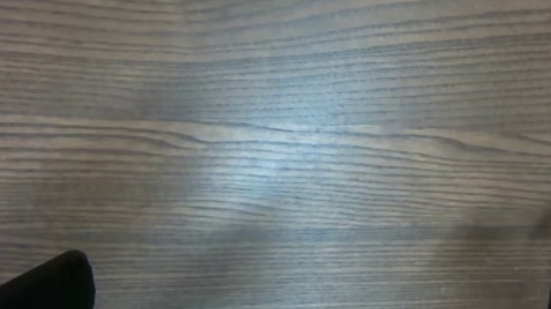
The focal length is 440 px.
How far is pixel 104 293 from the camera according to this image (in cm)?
28.6

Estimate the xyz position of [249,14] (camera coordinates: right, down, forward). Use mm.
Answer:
(-18, -99, 307)

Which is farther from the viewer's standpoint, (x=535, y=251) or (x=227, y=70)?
(x=535, y=251)

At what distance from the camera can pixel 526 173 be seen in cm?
33.3

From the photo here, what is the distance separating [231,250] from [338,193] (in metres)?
0.08

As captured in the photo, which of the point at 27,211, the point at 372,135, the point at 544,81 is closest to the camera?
the point at 27,211

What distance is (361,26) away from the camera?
1.045 feet

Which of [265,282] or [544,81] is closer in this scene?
[265,282]

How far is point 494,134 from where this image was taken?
0.33m

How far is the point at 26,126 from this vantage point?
283mm

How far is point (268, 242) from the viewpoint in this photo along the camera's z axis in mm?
302

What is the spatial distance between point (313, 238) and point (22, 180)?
0.19 meters

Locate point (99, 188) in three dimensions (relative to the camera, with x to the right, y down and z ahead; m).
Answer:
(-0.110, 0.021, 0.288)

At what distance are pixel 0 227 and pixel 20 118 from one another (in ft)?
0.22

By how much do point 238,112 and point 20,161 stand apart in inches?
5.32

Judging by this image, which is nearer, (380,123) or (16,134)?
(16,134)

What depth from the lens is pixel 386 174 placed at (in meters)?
0.32

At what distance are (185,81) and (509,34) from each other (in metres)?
0.26

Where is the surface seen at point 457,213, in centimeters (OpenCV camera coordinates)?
(13.7, 4.5, 32.3)

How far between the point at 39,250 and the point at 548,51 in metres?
0.40

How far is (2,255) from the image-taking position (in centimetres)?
27.9

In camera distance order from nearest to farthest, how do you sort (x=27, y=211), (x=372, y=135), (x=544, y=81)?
(x=27, y=211) → (x=372, y=135) → (x=544, y=81)

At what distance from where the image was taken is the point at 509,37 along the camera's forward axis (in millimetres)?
338
